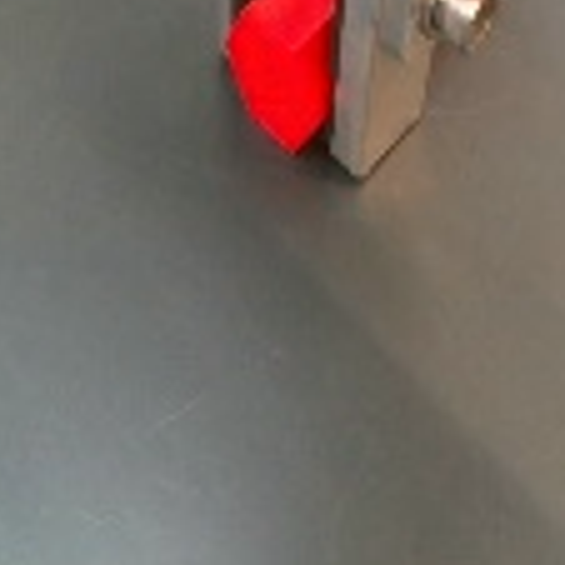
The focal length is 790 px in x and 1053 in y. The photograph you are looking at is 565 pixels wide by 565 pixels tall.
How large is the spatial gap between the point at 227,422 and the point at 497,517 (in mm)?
41

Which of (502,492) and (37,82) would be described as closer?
(502,492)

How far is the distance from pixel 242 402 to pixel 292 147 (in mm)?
39

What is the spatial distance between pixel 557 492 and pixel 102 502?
0.067m

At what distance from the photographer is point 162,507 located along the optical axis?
11.6 cm

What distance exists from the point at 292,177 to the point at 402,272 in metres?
0.024

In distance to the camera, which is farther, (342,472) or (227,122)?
(227,122)

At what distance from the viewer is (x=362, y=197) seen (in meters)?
0.140

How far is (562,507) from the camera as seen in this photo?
0.385ft

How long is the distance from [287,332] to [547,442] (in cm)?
4.2

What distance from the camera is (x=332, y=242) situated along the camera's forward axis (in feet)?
0.447

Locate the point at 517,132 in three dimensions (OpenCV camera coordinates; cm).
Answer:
(4.4, -2.1, 14.8)

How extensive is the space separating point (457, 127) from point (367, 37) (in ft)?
0.093

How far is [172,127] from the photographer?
14.7cm

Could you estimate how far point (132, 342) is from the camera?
5.01 inches

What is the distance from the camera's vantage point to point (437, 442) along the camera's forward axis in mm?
121

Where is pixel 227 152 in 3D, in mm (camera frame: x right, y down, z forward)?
(-10, -18, 144)

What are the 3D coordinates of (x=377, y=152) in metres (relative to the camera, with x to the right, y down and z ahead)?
(0.017, -0.018, 0.140)

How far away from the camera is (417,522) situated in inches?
4.57

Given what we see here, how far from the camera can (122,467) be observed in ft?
0.388

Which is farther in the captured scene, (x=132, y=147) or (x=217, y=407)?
(x=132, y=147)
